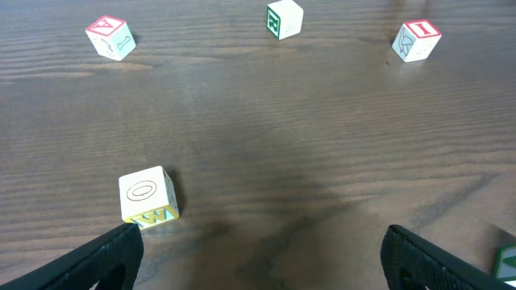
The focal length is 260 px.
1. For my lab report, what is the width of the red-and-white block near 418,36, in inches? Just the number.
1.6
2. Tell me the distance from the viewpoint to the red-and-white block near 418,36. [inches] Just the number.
10.5
